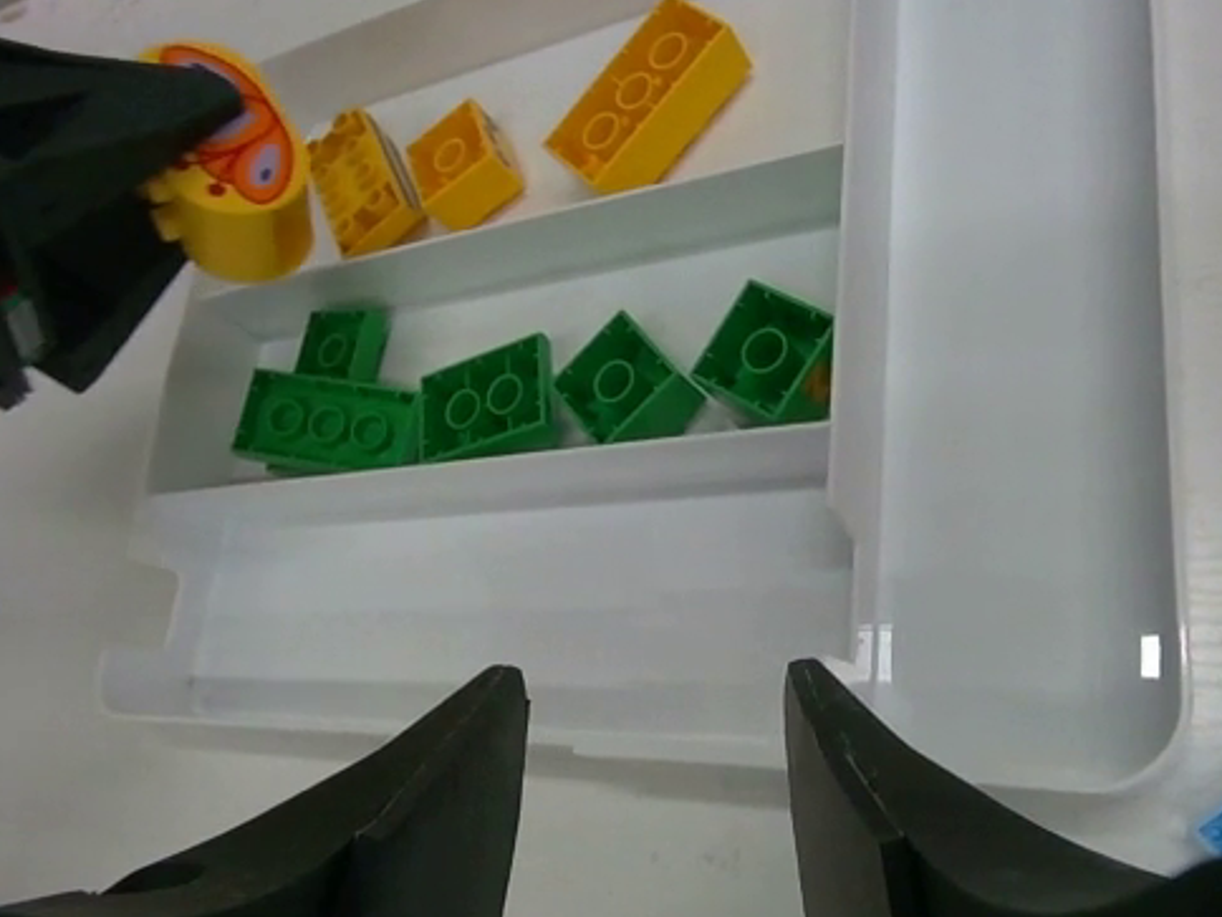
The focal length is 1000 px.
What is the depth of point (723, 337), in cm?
27.0
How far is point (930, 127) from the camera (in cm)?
28.7
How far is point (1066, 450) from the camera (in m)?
0.246
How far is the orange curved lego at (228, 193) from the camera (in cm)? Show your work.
True size ≈ 6.3 cm
Edges: (226, 48), (230, 278)
Size in pixels = √((230 − 226)² + (278 − 48)²) = 230 px
Depth = focal length × true size / size in pixels = 1000 × 6.3 / 230 = 27.4 cm
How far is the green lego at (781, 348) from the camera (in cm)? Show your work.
True size ≈ 3.5 cm
Edges: (747, 419), (804, 304)
Size in pixels = √((804 − 747)² + (419 − 304)²) = 128 px
Depth = focal length × true size / size in pixels = 1000 × 3.5 / 128 = 27.3 cm
